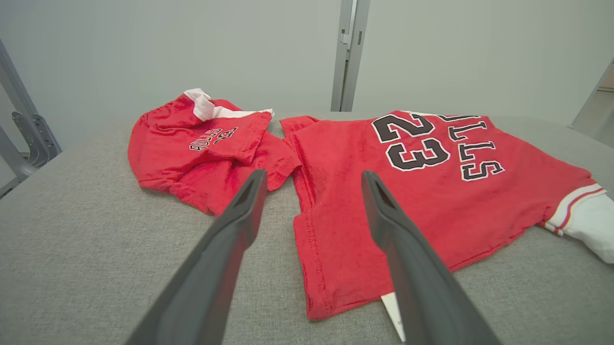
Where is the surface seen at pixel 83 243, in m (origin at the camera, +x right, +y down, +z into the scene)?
(-0.206, 0.073, 0.205)

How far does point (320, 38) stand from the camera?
689mm

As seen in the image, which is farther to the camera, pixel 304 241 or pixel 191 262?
pixel 304 241

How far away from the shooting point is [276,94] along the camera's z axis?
768mm

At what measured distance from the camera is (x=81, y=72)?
675mm

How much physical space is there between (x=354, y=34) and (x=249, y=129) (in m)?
0.542

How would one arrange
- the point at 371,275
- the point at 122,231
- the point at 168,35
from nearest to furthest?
the point at 371,275
the point at 122,231
the point at 168,35

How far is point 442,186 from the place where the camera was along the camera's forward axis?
26.8 cm

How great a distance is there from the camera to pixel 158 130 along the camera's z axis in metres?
0.326

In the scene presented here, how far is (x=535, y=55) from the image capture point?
767 mm

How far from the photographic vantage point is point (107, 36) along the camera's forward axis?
633 mm

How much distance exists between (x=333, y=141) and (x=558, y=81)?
3.527 ft

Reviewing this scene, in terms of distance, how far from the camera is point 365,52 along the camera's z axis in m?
0.723

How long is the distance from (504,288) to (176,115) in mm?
444

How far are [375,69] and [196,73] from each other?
563 mm

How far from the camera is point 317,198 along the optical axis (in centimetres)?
24.3

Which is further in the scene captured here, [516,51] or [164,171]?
[516,51]

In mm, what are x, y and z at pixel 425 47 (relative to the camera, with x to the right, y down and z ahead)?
(371, -369, 727)

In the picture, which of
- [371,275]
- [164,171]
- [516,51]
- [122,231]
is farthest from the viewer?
[516,51]

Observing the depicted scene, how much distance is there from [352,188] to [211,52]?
0.646 metres

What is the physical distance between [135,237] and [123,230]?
19 mm

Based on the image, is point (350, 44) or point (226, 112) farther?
point (350, 44)

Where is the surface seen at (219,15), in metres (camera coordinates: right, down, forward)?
(-0.240, -0.410, 0.633)
